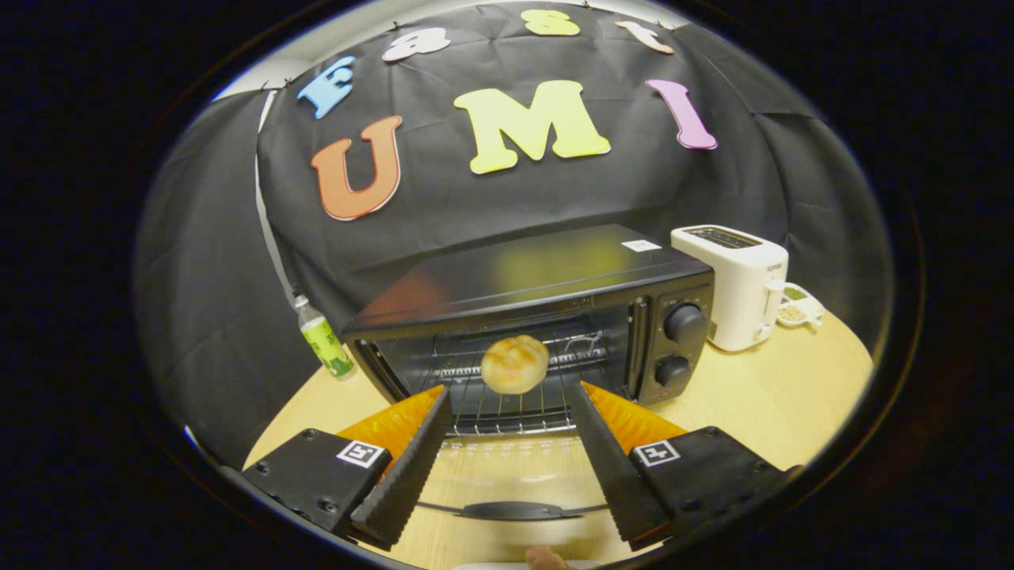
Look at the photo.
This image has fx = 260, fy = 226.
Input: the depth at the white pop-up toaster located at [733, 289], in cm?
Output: 23 cm.
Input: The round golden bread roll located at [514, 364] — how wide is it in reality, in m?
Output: 0.06 m.
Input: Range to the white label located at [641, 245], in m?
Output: 0.23 m.
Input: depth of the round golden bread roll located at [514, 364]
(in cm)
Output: 23 cm.
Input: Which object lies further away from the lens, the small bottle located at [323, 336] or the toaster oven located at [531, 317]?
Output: The small bottle.
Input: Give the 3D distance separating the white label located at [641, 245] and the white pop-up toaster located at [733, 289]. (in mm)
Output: 151 mm.
